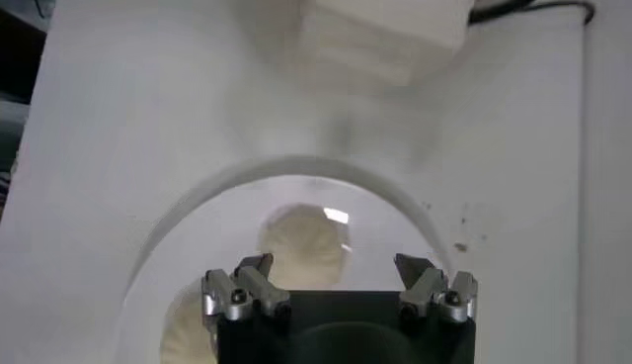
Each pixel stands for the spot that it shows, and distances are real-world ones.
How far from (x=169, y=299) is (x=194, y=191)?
96 mm

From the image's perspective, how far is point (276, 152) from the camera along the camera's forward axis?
1.023 ft

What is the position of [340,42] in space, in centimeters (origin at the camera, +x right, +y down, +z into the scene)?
(1.6, -11.3, 25.8)

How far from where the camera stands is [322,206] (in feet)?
0.988

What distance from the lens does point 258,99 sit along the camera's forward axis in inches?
12.41

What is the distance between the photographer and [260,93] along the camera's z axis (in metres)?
0.316

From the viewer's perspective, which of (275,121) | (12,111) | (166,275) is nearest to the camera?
(166,275)

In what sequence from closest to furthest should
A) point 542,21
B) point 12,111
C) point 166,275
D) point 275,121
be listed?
point 166,275 < point 275,121 < point 542,21 < point 12,111

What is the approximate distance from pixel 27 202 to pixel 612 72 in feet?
2.007

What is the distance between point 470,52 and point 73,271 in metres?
0.445

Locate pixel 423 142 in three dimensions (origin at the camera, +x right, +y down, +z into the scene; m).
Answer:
(0.107, -0.042, 0.334)

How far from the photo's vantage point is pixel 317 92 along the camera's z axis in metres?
0.323

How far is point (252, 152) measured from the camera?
1.016 ft

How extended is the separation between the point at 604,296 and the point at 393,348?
1.127 feet

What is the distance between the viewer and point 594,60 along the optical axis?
1.230 feet

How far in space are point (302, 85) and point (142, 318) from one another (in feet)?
0.834

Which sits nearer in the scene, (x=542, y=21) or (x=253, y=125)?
(x=253, y=125)

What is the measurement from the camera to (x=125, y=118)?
29.8 centimetres

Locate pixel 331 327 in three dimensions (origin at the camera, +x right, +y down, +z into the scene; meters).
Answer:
(0.005, 0.060, 0.135)

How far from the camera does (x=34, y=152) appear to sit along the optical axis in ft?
0.930

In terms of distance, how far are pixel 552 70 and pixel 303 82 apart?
0.286 m

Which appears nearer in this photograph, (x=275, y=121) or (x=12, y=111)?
(x=275, y=121)
